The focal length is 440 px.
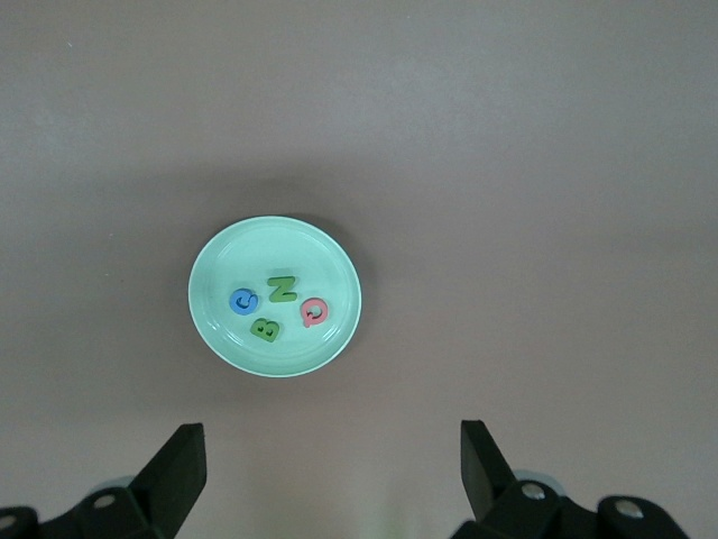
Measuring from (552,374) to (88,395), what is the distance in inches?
23.87

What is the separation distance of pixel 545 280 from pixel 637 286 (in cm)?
11.9

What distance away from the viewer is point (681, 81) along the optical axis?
466mm

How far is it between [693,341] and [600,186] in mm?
256

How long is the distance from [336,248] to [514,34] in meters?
0.293

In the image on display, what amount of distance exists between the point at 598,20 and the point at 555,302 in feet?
1.028

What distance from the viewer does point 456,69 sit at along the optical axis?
45.6 centimetres

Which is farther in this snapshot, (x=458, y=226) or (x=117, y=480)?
(x=117, y=480)

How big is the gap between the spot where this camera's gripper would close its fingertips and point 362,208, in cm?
35.8

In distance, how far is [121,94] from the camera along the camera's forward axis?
452 millimetres

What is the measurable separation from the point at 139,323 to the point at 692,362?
0.716 m

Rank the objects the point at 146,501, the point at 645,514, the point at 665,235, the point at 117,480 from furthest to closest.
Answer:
the point at 117,480 → the point at 665,235 → the point at 146,501 → the point at 645,514

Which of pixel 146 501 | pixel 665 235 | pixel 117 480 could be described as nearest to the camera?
pixel 146 501

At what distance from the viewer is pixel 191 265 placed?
1.672 feet

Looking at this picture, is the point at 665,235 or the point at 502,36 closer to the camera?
the point at 502,36

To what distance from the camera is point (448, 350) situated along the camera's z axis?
0.554 metres

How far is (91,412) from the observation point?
1.850 ft

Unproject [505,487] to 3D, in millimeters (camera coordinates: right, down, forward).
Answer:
(37, 55, 110)

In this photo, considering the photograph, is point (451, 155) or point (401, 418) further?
point (401, 418)

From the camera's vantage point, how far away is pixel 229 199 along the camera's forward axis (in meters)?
0.488

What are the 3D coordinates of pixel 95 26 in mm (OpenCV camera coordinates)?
(-267, -246, 432)

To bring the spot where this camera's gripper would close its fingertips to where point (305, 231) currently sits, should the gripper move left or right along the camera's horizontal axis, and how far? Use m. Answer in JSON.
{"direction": "left", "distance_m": 0.052}

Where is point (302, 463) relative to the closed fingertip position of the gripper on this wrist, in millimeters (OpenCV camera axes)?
(-71, 206, 435)

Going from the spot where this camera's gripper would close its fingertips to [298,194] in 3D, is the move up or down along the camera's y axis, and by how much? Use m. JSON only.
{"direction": "up", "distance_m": 0.146}

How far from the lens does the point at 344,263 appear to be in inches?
19.51

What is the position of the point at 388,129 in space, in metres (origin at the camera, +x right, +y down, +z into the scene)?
(0.030, -0.154, 0.472)

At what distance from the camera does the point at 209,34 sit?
438 mm
